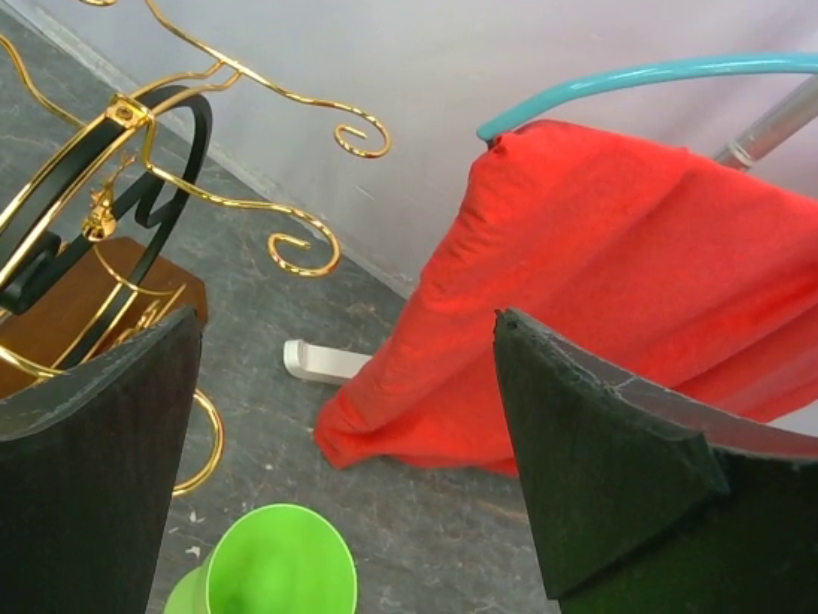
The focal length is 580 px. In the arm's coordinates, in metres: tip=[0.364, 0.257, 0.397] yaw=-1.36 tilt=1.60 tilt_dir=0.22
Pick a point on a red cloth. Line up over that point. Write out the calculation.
Red cloth: at (678, 266)
Going straight down, the gripper lands at: (138, 599)
Offset right in the picture ≈ 0.237 m
Offset up in the picture ≈ 0.134 m
Picture right, in the arm's axes = (cos(yaw), sin(yaw)) = (cos(-1.36), sin(-1.36)) = (0.209, -0.978)
Picture up, in the arm's axes = (-sin(yaw), cos(yaw)) = (0.978, 0.209)
Move = offset right × picture right + offset up × picture up = 0.237 × (0.209, -0.978) + 0.134 × (0.978, 0.209) = (0.181, -0.204) m
Goal = tip + move = (0.364, 0.257) + (0.181, -0.204) = (0.545, 0.053) m
Length of the move = √(0.181² + (-0.204)²) = 0.273 m
Lined up already (within 0.02 m)? 0.273 ≥ 0.02, so no
